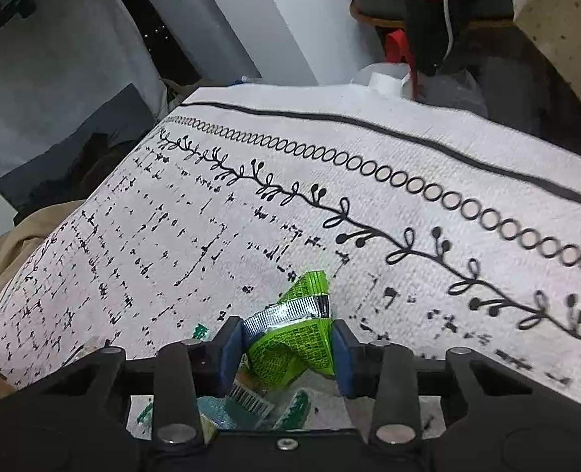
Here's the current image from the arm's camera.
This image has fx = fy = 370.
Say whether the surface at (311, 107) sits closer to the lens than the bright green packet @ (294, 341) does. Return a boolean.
False

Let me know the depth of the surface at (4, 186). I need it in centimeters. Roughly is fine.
Looks like 141 centimeters.

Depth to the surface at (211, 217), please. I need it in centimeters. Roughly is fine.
Its depth is about 27 centimeters.

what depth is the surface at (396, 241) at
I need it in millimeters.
173 millimeters, roughly.

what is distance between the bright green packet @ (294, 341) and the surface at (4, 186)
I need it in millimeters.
1918 millimeters

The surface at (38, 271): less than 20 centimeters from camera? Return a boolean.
False

